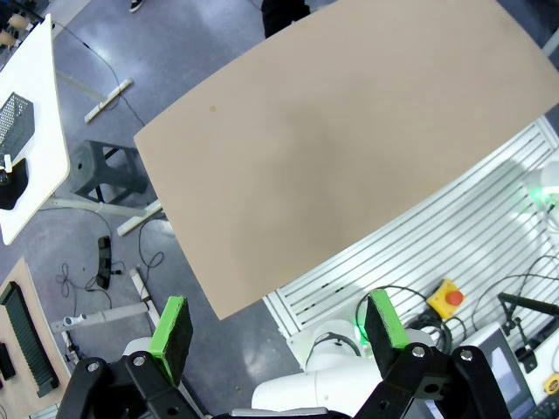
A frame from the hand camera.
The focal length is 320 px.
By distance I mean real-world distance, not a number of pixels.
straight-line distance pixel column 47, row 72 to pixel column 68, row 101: 139.6 cm
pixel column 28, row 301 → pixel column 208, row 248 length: 89.6 cm
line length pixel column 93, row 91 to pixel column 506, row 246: 244.4 cm
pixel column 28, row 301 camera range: 96.2 cm
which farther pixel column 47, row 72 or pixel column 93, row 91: pixel column 93, row 91
